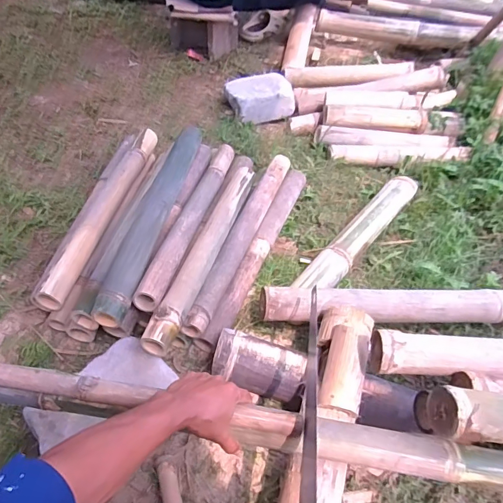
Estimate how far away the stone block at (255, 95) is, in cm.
144.1
